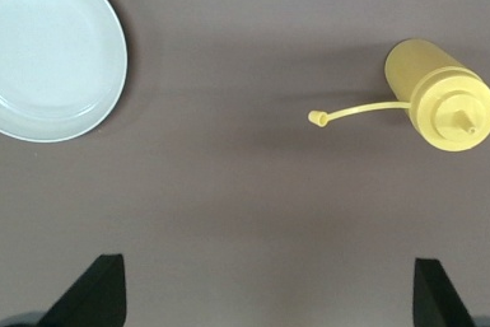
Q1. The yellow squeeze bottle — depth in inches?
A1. Approx. 14.2 inches.

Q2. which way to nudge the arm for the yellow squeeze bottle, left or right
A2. Right.

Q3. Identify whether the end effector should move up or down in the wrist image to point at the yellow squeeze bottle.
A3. Up.

